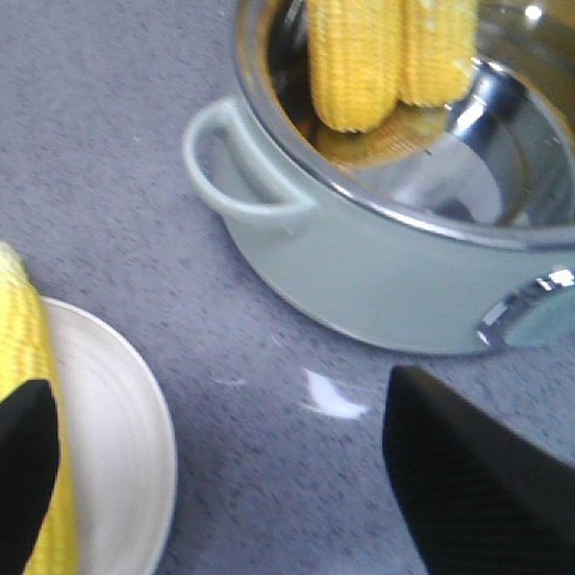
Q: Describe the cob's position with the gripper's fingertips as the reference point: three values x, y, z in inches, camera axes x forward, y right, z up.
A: 7.6, 2.8, 5.9
